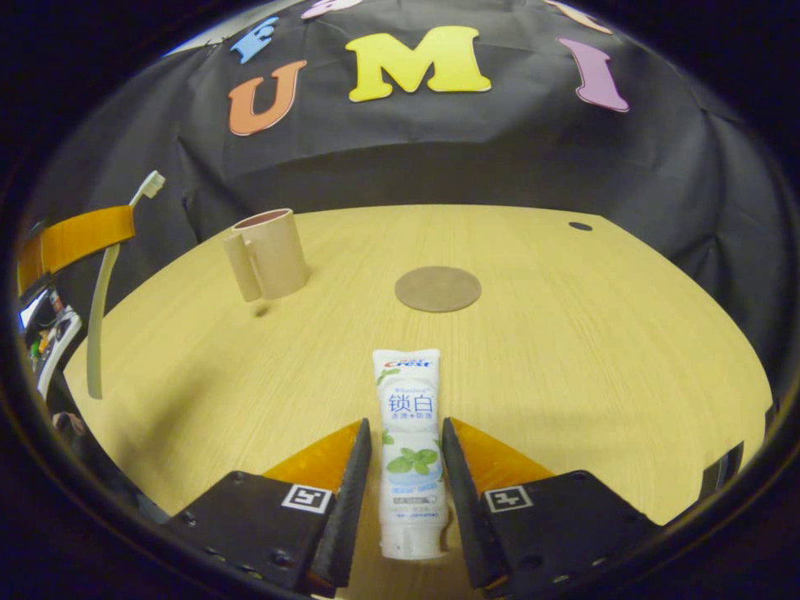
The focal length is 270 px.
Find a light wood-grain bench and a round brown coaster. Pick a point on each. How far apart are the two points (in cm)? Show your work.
Light wood-grain bench: at (584, 350), depth ≈ 20.0 cm
Round brown coaster: at (437, 288), depth ≈ 30.0 cm
Offset across the image ≈ 14.1 cm
Depth offset = 30.0 - 20.0 = 10.0 cm
Total distance = √(offset across the image² + depth offset²) = √(14.1² + 10.0²) = 17.3 cm
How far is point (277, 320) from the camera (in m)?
0.27
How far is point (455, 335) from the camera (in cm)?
23.3
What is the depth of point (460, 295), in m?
0.28
